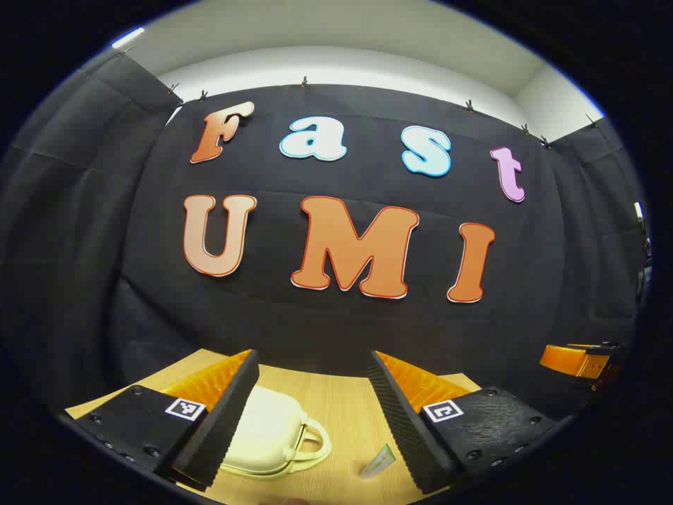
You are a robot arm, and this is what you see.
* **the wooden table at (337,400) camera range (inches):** 25.4
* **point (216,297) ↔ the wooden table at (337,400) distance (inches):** 24.9
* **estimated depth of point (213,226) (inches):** 27.9
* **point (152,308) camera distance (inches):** 30.1
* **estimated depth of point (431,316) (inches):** 27.6
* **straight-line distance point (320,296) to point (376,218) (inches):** 13.5
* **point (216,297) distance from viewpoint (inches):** 29.6
